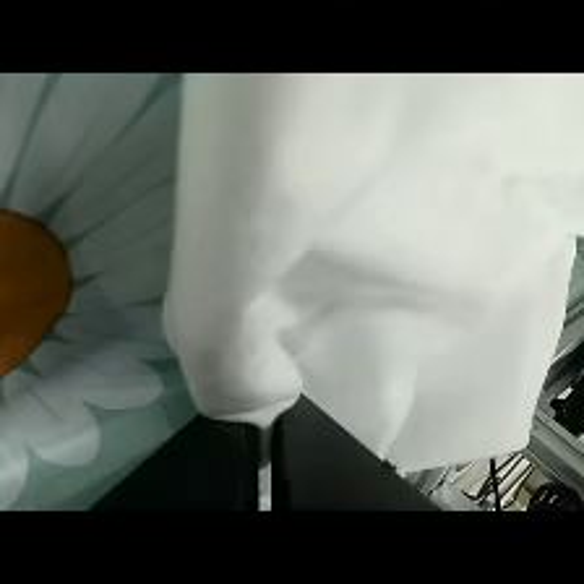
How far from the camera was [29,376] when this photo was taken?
120mm

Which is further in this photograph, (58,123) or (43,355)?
(43,355)

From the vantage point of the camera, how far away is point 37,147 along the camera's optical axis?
0.301 ft

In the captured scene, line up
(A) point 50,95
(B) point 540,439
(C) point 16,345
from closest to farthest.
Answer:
(A) point 50,95, (C) point 16,345, (B) point 540,439

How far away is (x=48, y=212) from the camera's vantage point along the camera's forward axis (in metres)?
0.100

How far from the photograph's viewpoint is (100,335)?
12.4 cm

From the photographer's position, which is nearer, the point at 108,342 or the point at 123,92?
the point at 123,92

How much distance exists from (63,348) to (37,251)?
0.99 inches

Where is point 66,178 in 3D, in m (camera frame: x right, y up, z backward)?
(-0.032, 0.019, -0.098)

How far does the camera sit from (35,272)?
0.105 metres

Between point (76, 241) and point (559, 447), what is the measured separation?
324 millimetres

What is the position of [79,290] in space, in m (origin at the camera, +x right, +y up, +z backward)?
(-0.035, 0.002, -0.114)

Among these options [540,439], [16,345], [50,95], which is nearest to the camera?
[50,95]

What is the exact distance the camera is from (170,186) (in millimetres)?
111

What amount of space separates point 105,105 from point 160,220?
0.026 m

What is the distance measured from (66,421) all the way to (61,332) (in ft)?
0.087

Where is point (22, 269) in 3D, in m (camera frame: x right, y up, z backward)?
(-0.041, 0.005, -0.103)

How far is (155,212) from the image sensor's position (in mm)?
113

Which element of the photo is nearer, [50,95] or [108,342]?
[50,95]

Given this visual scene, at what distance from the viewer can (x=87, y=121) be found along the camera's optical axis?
9.4 cm

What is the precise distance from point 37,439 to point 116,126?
71 mm

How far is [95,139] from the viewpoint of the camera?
0.096 meters
